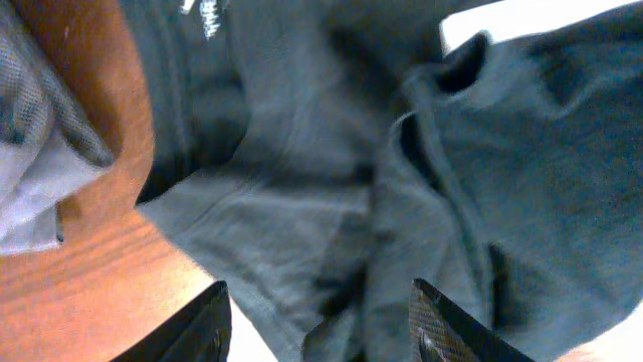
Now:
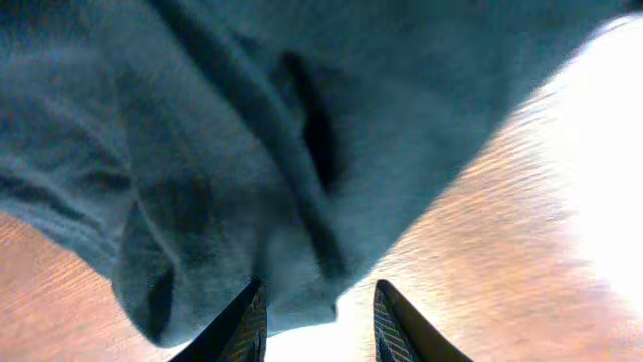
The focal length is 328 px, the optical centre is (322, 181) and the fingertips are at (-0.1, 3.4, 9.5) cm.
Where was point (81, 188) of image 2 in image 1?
[296, 281]
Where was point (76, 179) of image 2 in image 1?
[295, 273]
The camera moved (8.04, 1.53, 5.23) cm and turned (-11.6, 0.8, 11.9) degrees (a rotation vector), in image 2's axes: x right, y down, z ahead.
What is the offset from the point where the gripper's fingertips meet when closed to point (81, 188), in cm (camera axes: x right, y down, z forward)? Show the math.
Match in image 1: (296, 281)
Lens distortion: small
With the camera's turn undone = (296, 281) rotated by (11.6, -0.8, -11.9) degrees = (306, 216)
Shift in x = 306 − 81 = 225 px
Pixels from centre = 306 − 322 = -16 px
Depth = (focal length × move right − pixels from centre × move ahead) ÷ shift = (328 × 8.04 − (-16) × 5.23) ÷ 225 = (2637.12 − (-83.68)) ÷ 225 = 2720.8 ÷ 225 = 12.1 cm
Right of the camera = (x − centre x) × depth ÷ focal length = (81 − 322) × 12.1 ÷ 328 = -8.9 cm
Down from the camera = (y − centre y) × depth ÷ focal length = (188 − 181) × 12.1 ÷ 328 = 0.3 cm
From the fingertips = (right, down, depth) − fingertips = (-8.9, 0.3, 12.1) − (-0.1, 3.4, 9.5) = (-8.8, -3.1, 2.6) cm
Would closing now pinch that exact spot? no
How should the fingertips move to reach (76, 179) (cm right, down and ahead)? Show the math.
Match in image 1: (295, 273)
Lens distortion: small
With the camera's turn undone = (295, 273) rotated by (11.6, -0.8, -11.9) degrees = (304, 209)
Shift in x = 304 − 76 = 228 px
Pixels from centre = 304 − 322 = -18 px
Depth = (focal length × move right − pixels from centre × move ahead) ÷ shift = (328 × 8.04 − (-18) × 5.23) ÷ 228 = (2637.12 − (-94.14)) ÷ 228 = 2731.26 ÷ 228 = 12.0 cm
Right of the camera = (x − centre x) × depth ÷ focal length = (76 − 322) × 12.0 ÷ 328 = -9.0 cm
Down from the camera = (y − centre y) × depth ÷ focal length = (179 − 181) × 12.0 ÷ 328 = -0.1 cm
From the fingertips = (right, down, depth) − fingertips = (-9.0, -0.1, 12.0) − (-0.1, 3.4, 9.5) = (-8.9, -3.5, 2.5) cm
Would closing now pinch that exact spot? no
